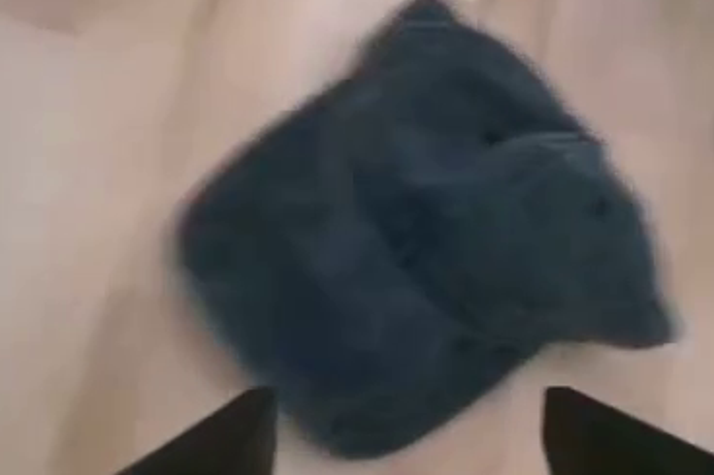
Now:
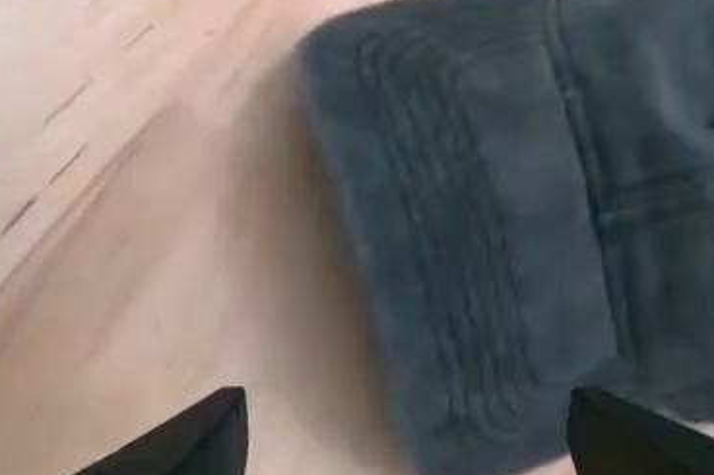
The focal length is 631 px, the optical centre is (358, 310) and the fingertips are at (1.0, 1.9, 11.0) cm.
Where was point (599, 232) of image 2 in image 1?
[400, 264]
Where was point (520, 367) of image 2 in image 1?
[377, 371]
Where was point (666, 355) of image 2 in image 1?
[489, 322]
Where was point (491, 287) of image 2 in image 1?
[334, 331]
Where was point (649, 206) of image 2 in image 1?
[423, 237]
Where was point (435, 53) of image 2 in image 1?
[253, 194]
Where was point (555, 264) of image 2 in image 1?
[377, 297]
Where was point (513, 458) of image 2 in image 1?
[418, 423]
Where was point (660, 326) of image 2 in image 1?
[473, 306]
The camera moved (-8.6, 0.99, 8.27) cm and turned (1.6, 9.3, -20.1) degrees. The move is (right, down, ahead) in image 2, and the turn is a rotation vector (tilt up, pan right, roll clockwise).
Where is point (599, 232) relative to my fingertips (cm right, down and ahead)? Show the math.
Same point in image 1: (400, 264)
Lens distortion: small
With the camera's turn undone = (400, 264) rotated by (-1.6, -9.3, 20.1) degrees = (310, 281)
Parallax in x = 310 - 599 = -289 px
Pixels from centre = 310 - 358 = -48 px
Depth = (focal length × move right - pixels from centre × move ahead) / parallax = (631 × (-8.6) - (-48) × 8.27) / (-289) = (-5426.6 - (-396.96)) / (-289) = -5029.64 / (-289) = 17.4 cm
Right of the camera = (x - centre x) × depth / focal length = (599 - 358) × 17.4 / 631 = 6.6 cm
Down from the camera = (y - centre y) × depth / focal length = (232 - 310) × 17.4 / 631 = -2.2 cm
From the fingertips = (right, down, depth) - fingertips = (6.6, -2.2, 17.4) - (1.0, 1.9, 11.0) = (5.6, -4.1, 6.4) cm
Between the fingers? no
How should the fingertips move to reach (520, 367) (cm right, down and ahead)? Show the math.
Same point in image 1: (377, 371)
Lens distortion: small
With the camera's turn undone = (377, 371) rotated by (-1.6, -9.3, 20.1) degrees = (250, 374)
Parallax in x = 250 - 520 = -270 px
Pixels from centre = 250 - 358 = -108 px
Depth = (focal length × move right - pixels from centre × move ahead) / parallax = (631 × (-8.6) - (-108) × 8.27) / (-270) = (-5426.6 - (-893.16)) / (-270) = -4533.44 / (-270) = 16.8 cm
Right of the camera = (x - centre x) × depth / focal length = (520 - 358) × 16.8 / 631 = 4.3 cm
Down from the camera = (y - centre y) × depth / focal length = (367 - 310) × 16.8 / 631 = 1.5 cm
From the fingertips = (right, down, depth) - fingertips = (4.3, 1.5, 16.8) - (1.0, 1.9, 11.0) = (3.3, -0.4, 5.8) cm
Between the fingers? no
